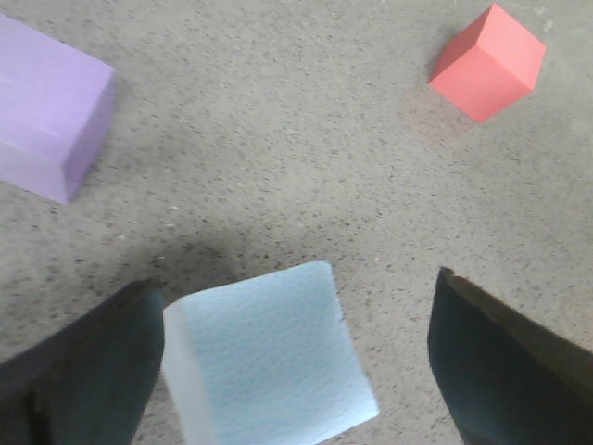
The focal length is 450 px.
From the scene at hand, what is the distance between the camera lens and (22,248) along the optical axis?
0.24 m

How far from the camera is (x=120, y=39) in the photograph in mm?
302

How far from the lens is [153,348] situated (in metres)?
0.10

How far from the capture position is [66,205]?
0.842ft

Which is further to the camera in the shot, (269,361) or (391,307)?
(391,307)

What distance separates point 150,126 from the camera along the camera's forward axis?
0.955ft

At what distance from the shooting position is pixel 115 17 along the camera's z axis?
1.001ft

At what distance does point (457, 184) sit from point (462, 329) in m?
0.31

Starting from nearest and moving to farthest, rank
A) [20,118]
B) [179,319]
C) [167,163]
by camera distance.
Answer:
1. [179,319]
2. [20,118]
3. [167,163]

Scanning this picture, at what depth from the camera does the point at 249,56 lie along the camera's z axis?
340 millimetres

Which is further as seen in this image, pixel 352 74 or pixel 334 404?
pixel 352 74

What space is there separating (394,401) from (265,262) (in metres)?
0.12

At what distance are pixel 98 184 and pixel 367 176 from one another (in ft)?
0.62

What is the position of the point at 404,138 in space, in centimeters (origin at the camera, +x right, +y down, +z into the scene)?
(8.9, -5.2, 37.7)

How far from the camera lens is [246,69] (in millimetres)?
335

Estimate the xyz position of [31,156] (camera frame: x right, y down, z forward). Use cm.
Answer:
(-11.8, -2.0, 20.3)

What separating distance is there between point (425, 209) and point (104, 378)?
31.4 centimetres

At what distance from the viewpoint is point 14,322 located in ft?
0.76

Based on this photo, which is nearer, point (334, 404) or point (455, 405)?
point (455, 405)

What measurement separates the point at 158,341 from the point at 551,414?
0.08 metres

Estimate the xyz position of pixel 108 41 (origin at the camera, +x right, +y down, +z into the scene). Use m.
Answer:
(-0.122, -0.104, 0.298)

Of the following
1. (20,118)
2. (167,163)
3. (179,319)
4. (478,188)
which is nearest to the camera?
(179,319)

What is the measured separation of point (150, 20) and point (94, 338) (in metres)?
0.29
